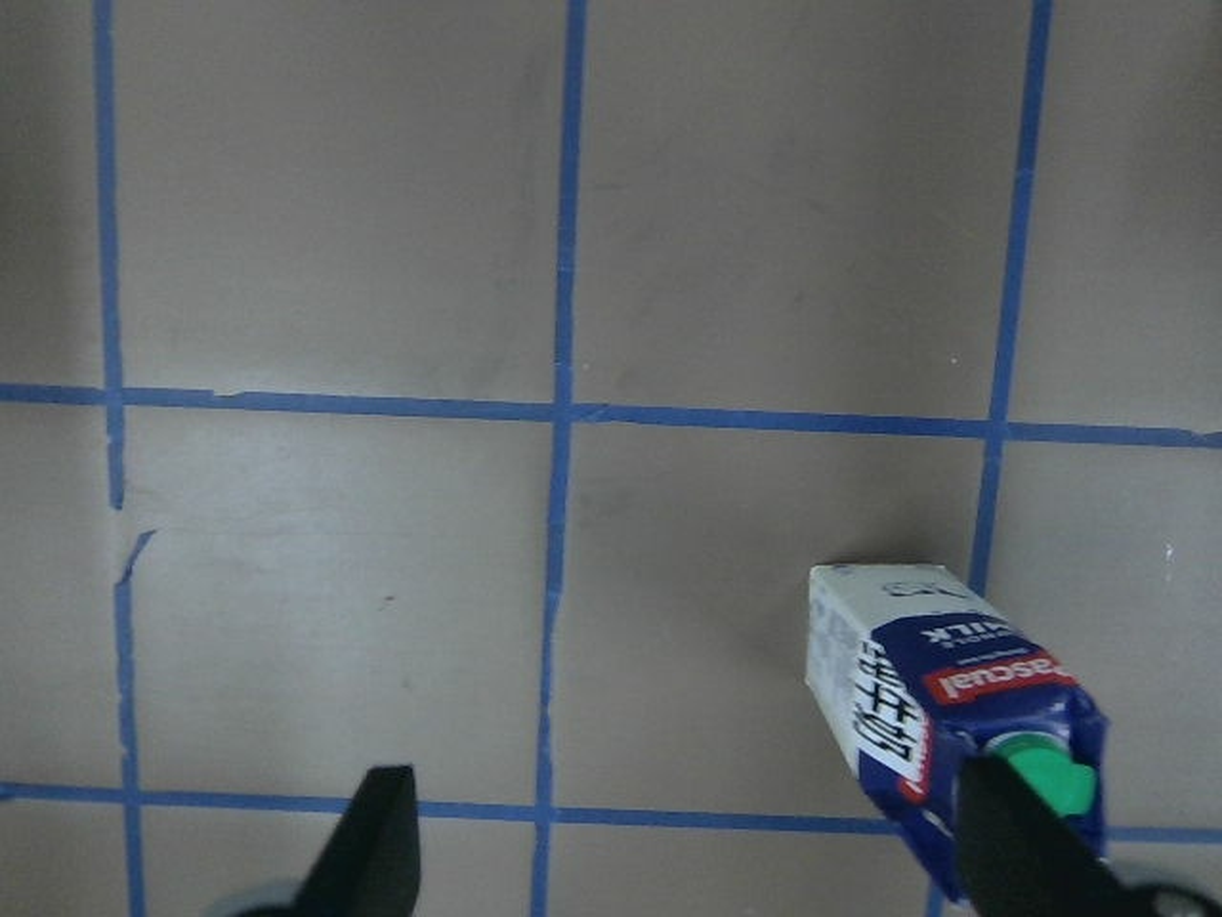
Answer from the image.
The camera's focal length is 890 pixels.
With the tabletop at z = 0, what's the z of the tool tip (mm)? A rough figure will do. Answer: roughly 331 millimetres
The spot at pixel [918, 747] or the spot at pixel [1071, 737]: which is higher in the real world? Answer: the spot at pixel [1071, 737]
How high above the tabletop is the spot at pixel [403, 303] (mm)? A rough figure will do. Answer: roughly 0 millimetres
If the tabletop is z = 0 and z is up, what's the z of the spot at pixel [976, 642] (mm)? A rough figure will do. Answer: roughly 139 millimetres
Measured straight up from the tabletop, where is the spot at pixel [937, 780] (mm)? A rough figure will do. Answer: roughly 168 millimetres
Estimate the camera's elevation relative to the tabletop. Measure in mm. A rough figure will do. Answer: roughly 479 millimetres
